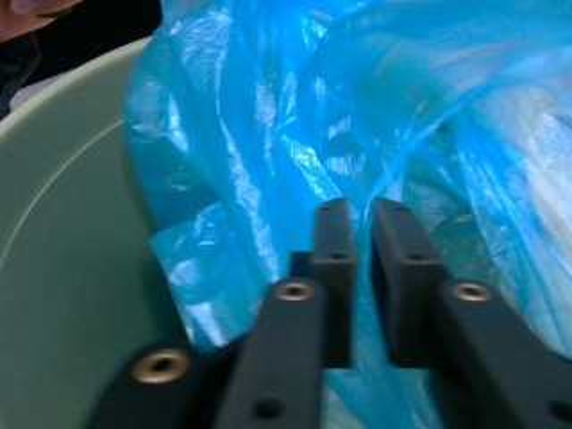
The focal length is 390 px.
camera-nearest of the smooth inner wall at pixel 42,269 and the spot at 104,276: the smooth inner wall at pixel 42,269
closest to lens, the spot at 503,335 or the spot at 129,302: the spot at 503,335
closer to viewer the spot at 483,313 vs the spot at 106,224: the spot at 483,313
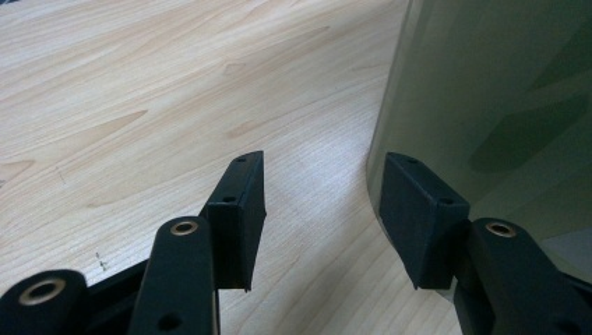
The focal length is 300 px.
camera-nearest of the spot at 108,42 and the bin wall at pixel 503,90: the bin wall at pixel 503,90
closest to lens, the spot at 422,166 or the spot at 345,173: the spot at 422,166
closer to viewer the spot at 363,92 vs the spot at 345,282: the spot at 345,282
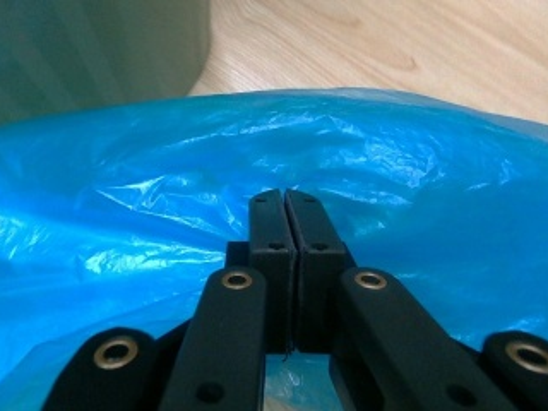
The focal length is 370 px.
camera-nearest of the spot at 542,40 and the spot at 291,333: the spot at 291,333
closest to lens, the spot at 225,88 or the spot at 379,291: the spot at 379,291
closer to viewer the spot at 411,45 vs the spot at 432,132: the spot at 432,132
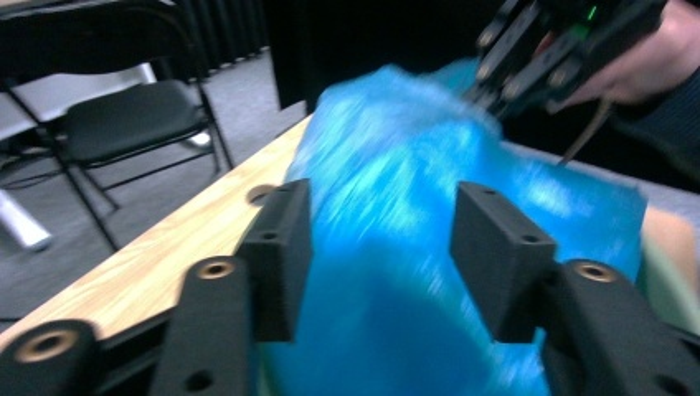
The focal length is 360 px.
camera-nearest of the spot at 164,197 and the black folding chair at pixel 124,124: the black folding chair at pixel 124,124
closest to lens, the spot at 151,286 or the spot at 661,200: the spot at 151,286
closer to viewer the spot at 122,325 vs the spot at 228,89: the spot at 122,325
